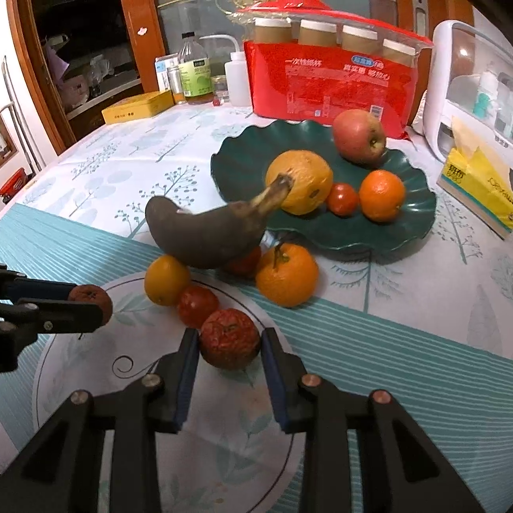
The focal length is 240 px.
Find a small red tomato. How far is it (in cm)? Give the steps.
Pixel: (196, 303)
Endpoints: (181, 320), (209, 290)
Span in pixels = √((209 - 181)² + (320 - 290)²) = 41 px
Actual span ≈ 2.5 cm
Distance from the camera = focal length · actual span / span in pixels = 240 · 2.5 / 41 = 14.6 cm
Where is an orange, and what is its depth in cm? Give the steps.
Pixel: (286, 278)
Endpoints: (279, 305), (295, 245)
Span in pixels = √((295 - 279)² + (305 - 245)²) = 62 px
Actual span ≈ 3.8 cm
Distance from the camera = focal length · actual span / span in pixels = 240 · 3.8 / 62 = 14.7 cm
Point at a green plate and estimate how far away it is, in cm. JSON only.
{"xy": [240, 164], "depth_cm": 24.9}
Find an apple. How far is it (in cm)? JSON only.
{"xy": [358, 132], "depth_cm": 20.7}
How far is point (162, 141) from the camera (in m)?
0.352
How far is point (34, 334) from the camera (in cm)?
8.3
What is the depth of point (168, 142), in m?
0.345
